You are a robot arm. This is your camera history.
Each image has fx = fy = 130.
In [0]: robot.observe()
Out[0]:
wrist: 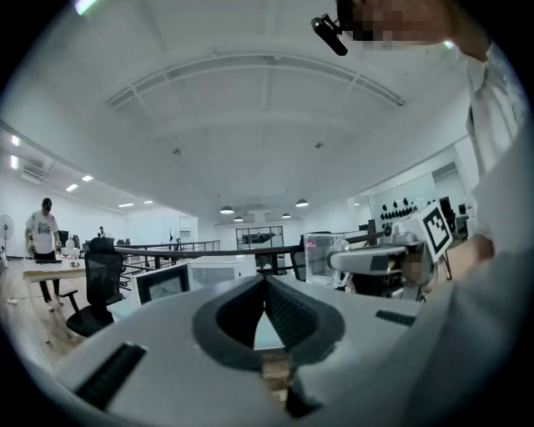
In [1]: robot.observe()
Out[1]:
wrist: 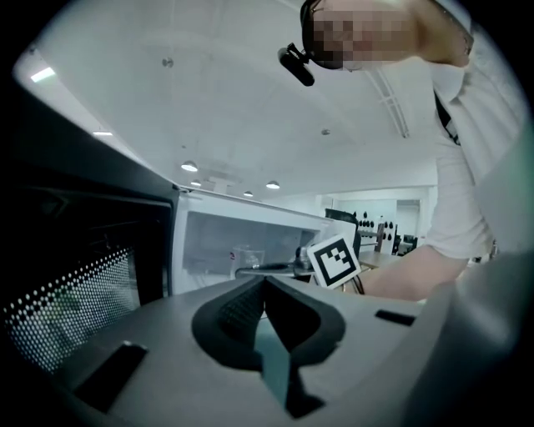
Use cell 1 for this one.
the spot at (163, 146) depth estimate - 3.42 metres
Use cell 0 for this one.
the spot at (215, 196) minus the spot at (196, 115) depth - 3.92 metres
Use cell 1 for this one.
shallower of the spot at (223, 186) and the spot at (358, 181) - the spot at (358, 181)
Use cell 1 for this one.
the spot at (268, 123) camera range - 3.08 metres
